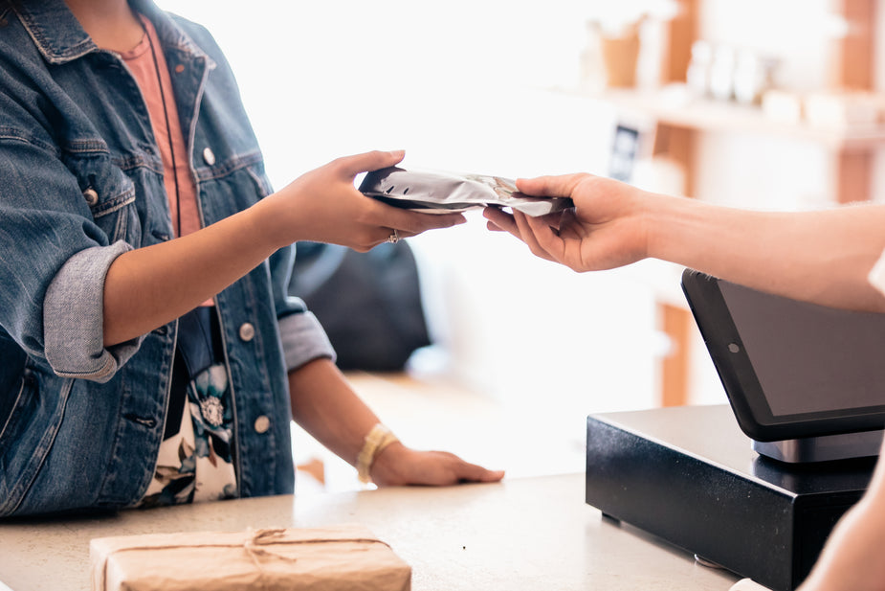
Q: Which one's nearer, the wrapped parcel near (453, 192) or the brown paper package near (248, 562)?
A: The brown paper package
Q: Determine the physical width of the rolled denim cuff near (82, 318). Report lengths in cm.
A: 12.4 centimetres
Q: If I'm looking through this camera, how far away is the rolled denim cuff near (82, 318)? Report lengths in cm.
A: 154.1 centimetres
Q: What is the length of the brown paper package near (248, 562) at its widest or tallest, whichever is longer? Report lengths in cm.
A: 25.0 centimetres
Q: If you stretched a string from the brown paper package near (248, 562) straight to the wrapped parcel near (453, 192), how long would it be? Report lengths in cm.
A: 42.8 centimetres
